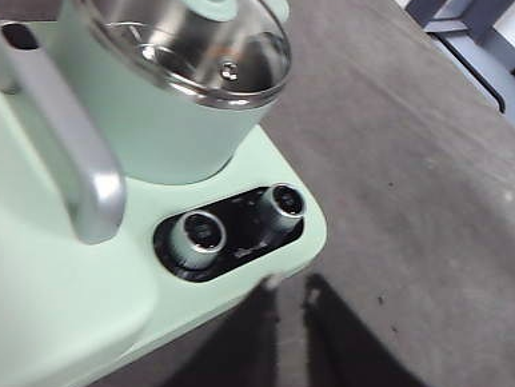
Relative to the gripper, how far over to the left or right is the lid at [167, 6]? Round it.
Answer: left 9 centimeters
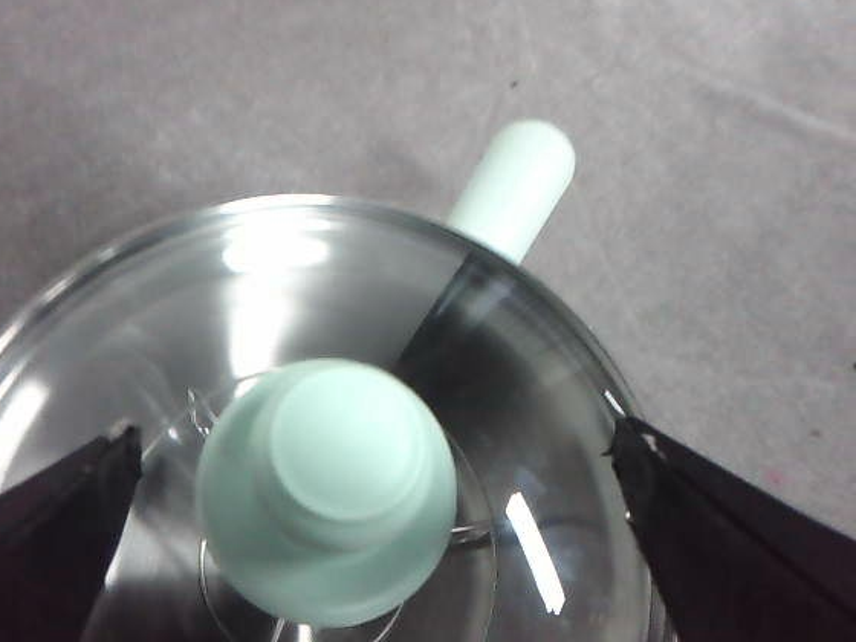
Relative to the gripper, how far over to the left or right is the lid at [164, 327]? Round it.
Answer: left 6 centimeters
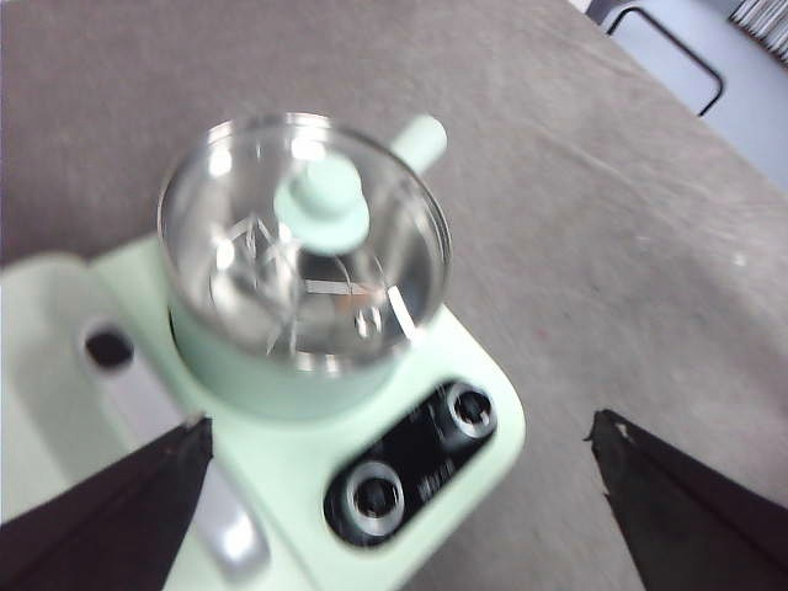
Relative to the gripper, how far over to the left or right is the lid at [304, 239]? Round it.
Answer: left 5 centimeters
